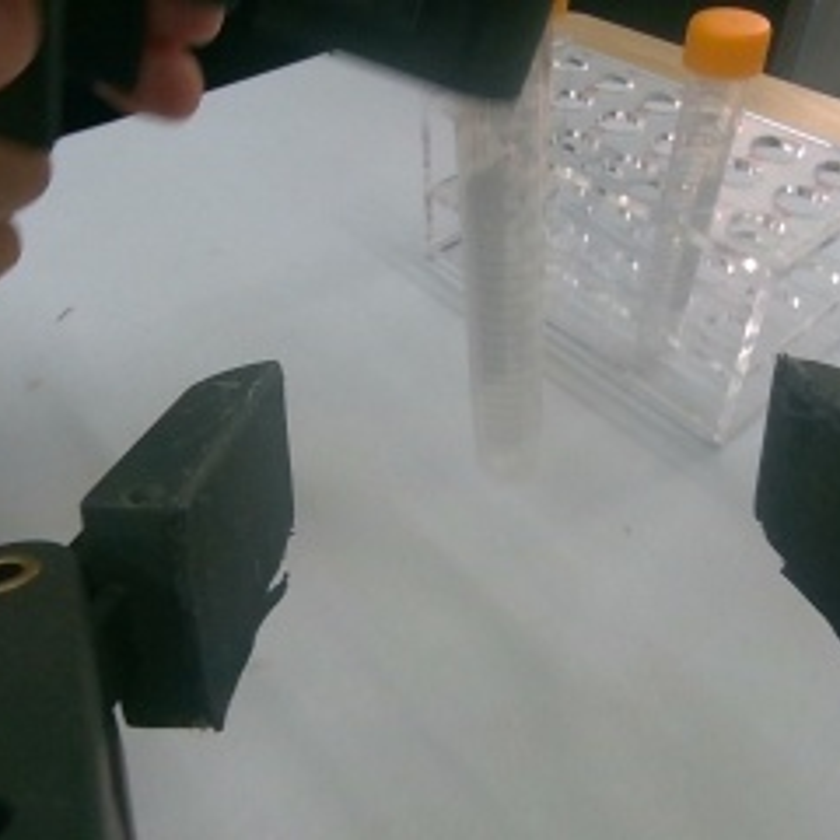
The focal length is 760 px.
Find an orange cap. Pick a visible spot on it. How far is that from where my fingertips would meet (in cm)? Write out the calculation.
Where the fingertips would meet: pixel (531, 464), depth ≈ 11.2 cm
Orange cap: pixel (726, 40), depth ≈ 19.0 cm
Forward = object depth − fingertip depth = 19.0 − 11.2 = 7.8 cm
Right of the fingertips ≈ 5.5 cm
Down from the fingertips ≈ -10.2 cm
Straight-line distance = √(forward² + right² + down²) = √(7.8² + 5.5² + (-10.2)²) = 14.0 cm
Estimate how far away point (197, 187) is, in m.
0.373
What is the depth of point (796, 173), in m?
0.242
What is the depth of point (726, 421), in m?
0.249
